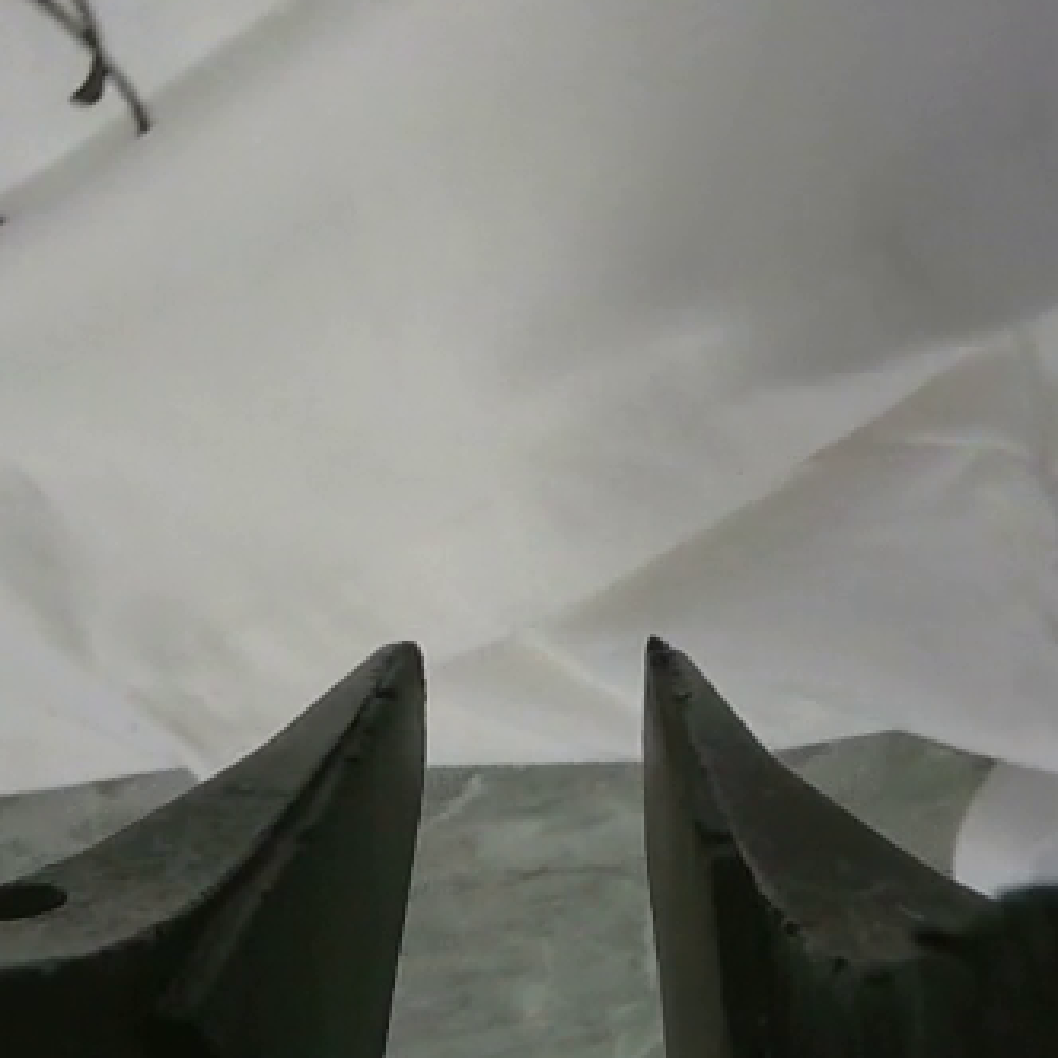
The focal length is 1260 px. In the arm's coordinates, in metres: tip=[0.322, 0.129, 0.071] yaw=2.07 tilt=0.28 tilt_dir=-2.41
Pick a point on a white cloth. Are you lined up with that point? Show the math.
White cloth: pixel (925, 240)
Spot straight below the gripper: (568, 429)
Offset right in the image ≈ 0.051 m
Offset up in the image ≈ 0.033 m
Image right, in the arm's axes = (cos(yaw), sin(yaw)) = (cos(2.07), sin(2.07)) = (-0.479, 0.878)
Image up, in the arm's axes = (-sin(yaw), cos(yaw)) = (-0.878, -0.479)
Move = offset right × image right + offset up × image up = 0.051 × (-0.479, 0.878) + 0.033 × (-0.878, -0.479) = (-0.053, 0.029) m
New position = tip + move = (0.322, 0.129) + (-0.053, 0.029) = (0.269, 0.158) m
Length of the move = √((-0.053)² + 0.029²) = 0.060 m
Lined up (within 0.02 m)? 0.060 ≥ 0.02, so no
